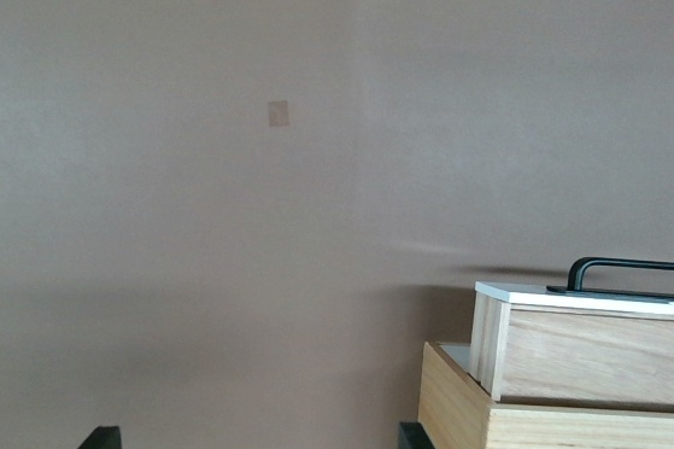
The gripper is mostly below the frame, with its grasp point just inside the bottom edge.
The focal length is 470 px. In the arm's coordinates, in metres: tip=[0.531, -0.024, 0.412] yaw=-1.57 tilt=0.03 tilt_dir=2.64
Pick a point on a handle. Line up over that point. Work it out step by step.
Handle: at (581, 266)
Where the gripper would land: (289, 266)
Gap right in the picture ≈ 0.273 m
Gap up in the picture ≈ 0.016 m
Picture right, in the arm's axes = (cos(yaw), sin(yaw)) = (cos(-1.57), sin(-1.57)) = (0.001, -1.000)
Picture up, in the arm's axes = (-sin(yaw), cos(yaw)) = (1.000, 0.001)
Move = gap right × picture right + gap up × picture up = 0.273 × (0.001, -1.000) + 0.016 × (1.000, 0.001) = (0.016, -0.273) m
Target = tip + move = (0.531, -0.024) + (0.016, -0.273) = (0.547, -0.297) m
Length of the move = √(0.016² + (-0.273)²) = 0.273 m
Lined up to begin with (within 0.02 m)? 0.273 ≥ 0.02, so no
